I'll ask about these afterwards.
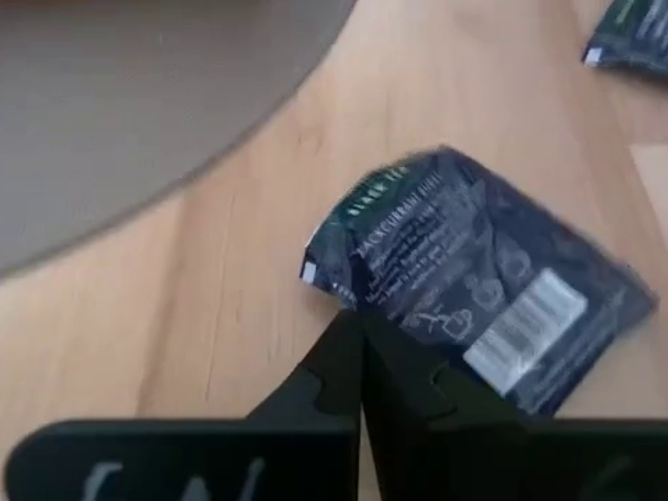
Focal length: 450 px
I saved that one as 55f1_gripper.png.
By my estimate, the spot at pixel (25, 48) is 17.3 cm from the camera.
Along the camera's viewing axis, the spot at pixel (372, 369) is 8.4 cm out.
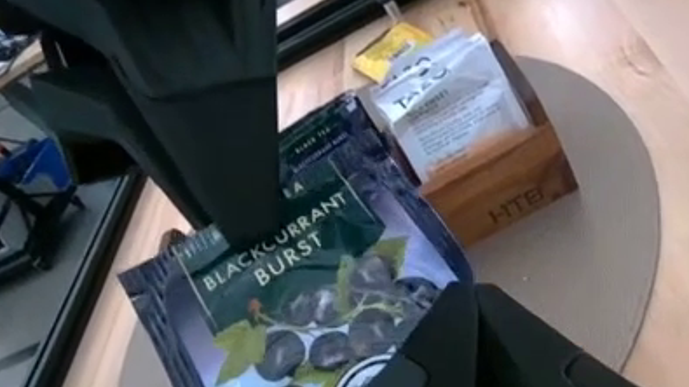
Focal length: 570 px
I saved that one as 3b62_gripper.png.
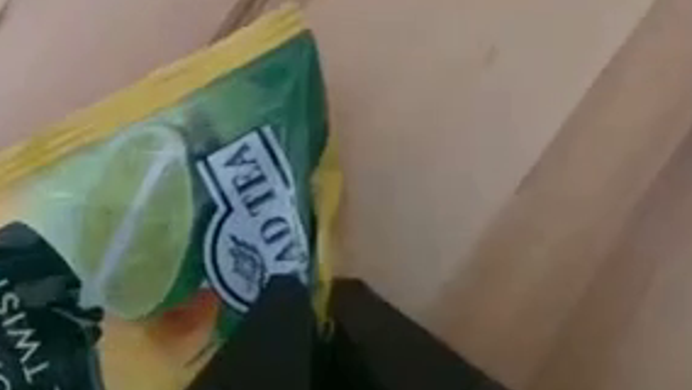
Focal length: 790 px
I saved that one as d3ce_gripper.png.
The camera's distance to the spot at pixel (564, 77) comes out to 10.9 cm.
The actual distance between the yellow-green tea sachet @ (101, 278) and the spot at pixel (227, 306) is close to 1.7 cm.
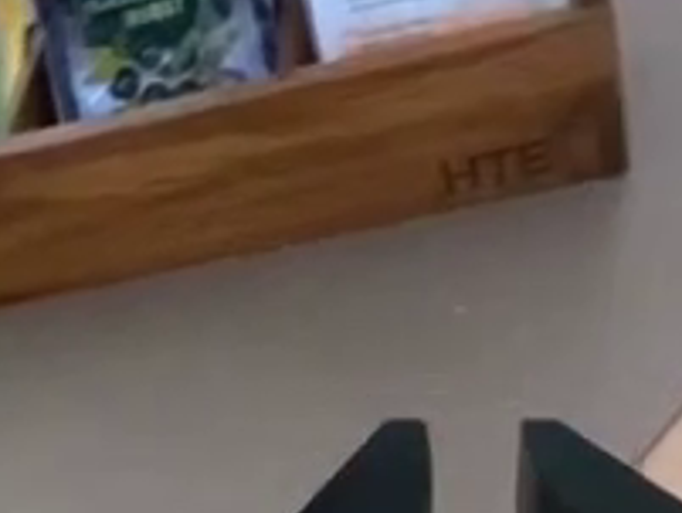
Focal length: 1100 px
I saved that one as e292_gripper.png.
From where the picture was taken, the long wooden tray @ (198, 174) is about 29.1 cm away.
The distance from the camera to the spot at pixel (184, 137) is 28.3 cm.
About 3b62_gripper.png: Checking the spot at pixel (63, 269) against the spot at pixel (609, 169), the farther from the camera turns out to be the spot at pixel (63, 269).
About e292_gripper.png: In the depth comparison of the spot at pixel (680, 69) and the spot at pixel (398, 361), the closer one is the spot at pixel (398, 361).
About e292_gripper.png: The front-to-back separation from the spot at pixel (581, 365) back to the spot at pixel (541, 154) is 3.9 cm.
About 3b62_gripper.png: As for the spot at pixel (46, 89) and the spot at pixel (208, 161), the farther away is the spot at pixel (46, 89).
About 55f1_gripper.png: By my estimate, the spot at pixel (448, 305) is 10.6 cm from the camera.
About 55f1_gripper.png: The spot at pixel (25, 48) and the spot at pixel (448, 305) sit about 18.7 cm from each other.
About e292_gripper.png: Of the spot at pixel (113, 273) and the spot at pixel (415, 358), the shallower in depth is the spot at pixel (415, 358).
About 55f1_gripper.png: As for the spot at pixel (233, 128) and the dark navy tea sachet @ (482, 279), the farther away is the spot at pixel (233, 128).
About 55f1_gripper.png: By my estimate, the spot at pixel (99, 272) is 12.4 cm from the camera.
